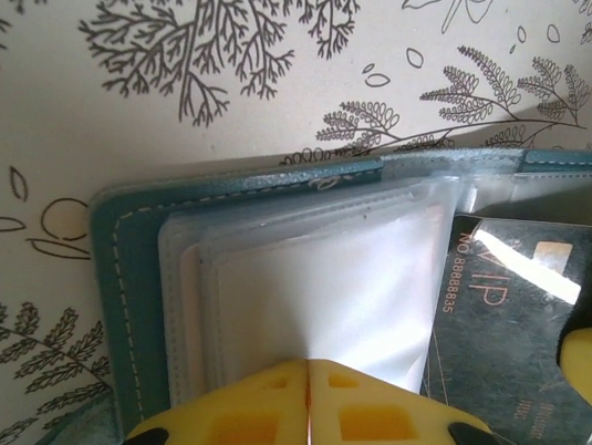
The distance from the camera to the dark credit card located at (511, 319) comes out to 113 millimetres.
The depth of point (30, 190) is 62 millimetres.
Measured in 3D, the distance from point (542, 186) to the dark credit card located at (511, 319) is 36 millimetres.
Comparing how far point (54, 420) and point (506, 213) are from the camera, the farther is point (506, 213).
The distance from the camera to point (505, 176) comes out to 106 millimetres.
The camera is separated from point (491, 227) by 103 millimetres.
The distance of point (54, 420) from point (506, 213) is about 108 millimetres.
